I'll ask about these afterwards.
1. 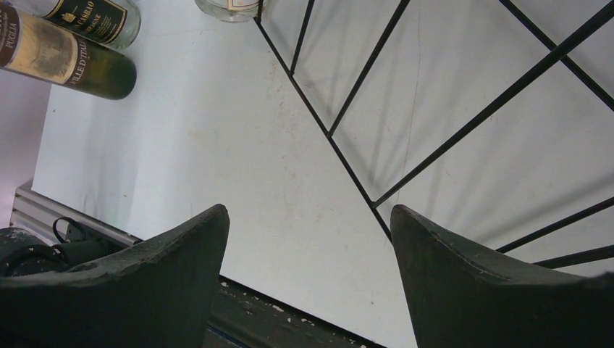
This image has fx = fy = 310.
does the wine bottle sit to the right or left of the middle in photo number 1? left
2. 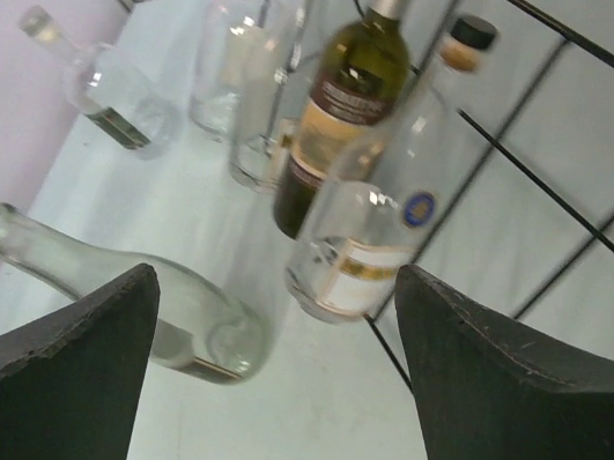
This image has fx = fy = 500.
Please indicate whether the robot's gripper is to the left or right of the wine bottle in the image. right
